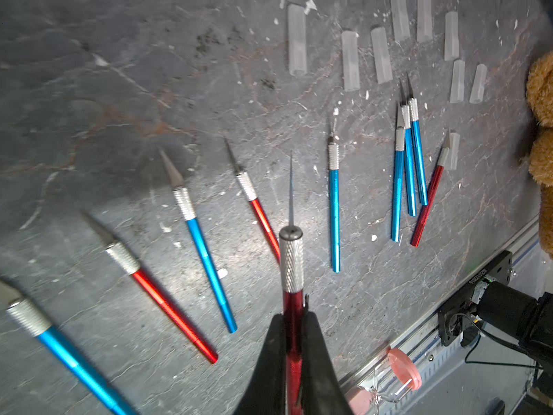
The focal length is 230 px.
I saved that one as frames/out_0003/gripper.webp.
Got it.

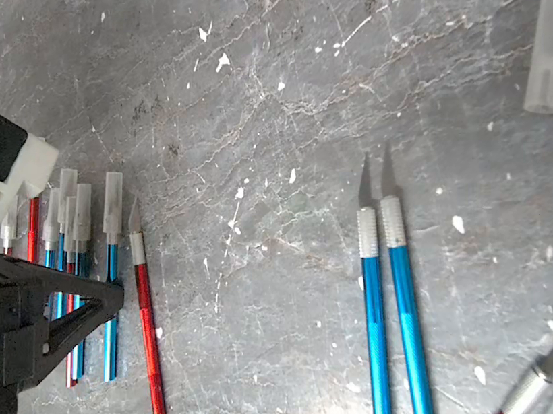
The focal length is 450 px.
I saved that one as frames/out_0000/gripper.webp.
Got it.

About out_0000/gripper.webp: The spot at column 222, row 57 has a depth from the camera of 10.4 inches.
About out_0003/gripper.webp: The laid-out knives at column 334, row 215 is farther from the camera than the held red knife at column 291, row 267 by 5.1 inches.
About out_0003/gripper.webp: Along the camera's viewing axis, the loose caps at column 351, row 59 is 6.9 inches out.
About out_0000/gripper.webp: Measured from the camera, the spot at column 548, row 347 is 6.6 inches away.
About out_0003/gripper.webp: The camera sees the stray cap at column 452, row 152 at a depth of 10.0 inches.
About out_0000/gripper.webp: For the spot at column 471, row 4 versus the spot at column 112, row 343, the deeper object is the spot at column 112, row 343.
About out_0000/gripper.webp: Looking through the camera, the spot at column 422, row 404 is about 7.5 inches away.
